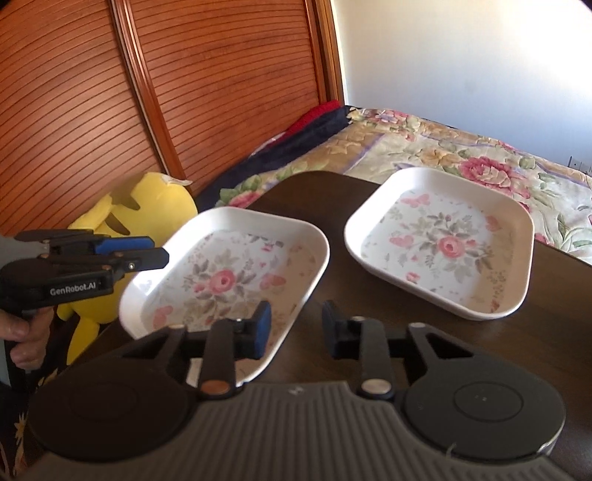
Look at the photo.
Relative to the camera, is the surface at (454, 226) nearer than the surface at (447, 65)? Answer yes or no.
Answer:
Yes
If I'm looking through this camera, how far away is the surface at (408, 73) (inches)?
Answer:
58.1
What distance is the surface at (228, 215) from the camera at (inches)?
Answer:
9.5
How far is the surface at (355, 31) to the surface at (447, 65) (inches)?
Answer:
27.2
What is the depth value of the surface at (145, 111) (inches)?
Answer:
21.1
